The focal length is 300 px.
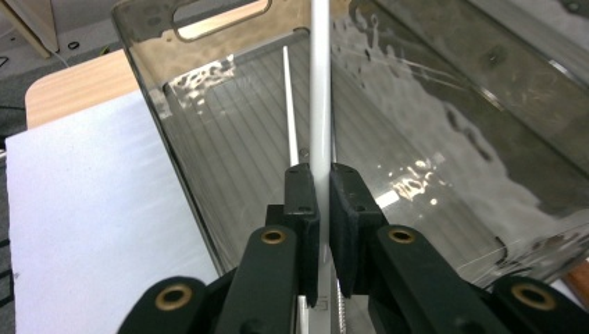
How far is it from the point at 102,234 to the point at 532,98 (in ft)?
0.928

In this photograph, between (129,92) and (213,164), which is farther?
(129,92)

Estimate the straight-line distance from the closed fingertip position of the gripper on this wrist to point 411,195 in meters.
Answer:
0.115

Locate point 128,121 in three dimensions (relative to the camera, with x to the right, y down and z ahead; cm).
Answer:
(-13.6, -3.7, 24.8)

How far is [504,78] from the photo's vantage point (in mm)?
184

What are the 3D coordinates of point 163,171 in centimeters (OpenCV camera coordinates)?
(-9.7, 0.4, 22.3)

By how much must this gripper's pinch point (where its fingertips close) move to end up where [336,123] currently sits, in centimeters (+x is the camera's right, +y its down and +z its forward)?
(2.4, -4.1, 12.3)

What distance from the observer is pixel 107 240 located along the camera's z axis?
0.199 m

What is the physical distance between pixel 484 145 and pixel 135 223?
24.7cm

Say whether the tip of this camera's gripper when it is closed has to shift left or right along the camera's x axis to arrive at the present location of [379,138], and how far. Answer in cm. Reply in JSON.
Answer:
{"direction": "right", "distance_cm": 5.5}

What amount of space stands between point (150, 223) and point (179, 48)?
0.145 m

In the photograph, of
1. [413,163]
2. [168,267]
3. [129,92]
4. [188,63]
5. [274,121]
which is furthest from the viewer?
[129,92]

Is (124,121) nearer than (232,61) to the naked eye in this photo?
Yes

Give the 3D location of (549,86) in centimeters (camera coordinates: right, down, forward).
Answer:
(14.0, -4.4, 16.3)

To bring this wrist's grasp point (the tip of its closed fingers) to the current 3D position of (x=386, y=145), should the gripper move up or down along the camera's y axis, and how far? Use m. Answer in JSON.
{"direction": "up", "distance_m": 0.022}

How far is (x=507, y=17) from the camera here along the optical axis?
11.46 inches

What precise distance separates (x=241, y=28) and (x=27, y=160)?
0.665 ft

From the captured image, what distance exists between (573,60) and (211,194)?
1.057 ft

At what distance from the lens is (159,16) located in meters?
0.221

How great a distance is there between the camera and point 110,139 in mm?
240

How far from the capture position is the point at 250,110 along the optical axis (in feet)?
0.805

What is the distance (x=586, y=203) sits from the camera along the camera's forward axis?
179mm

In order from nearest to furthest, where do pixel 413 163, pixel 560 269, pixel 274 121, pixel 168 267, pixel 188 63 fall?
pixel 560 269, pixel 168 267, pixel 413 163, pixel 274 121, pixel 188 63

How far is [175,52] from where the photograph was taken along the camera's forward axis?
25.0 centimetres

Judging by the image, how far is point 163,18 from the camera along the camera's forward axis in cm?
22.4

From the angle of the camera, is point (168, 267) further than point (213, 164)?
No

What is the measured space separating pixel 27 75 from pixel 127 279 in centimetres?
153.5
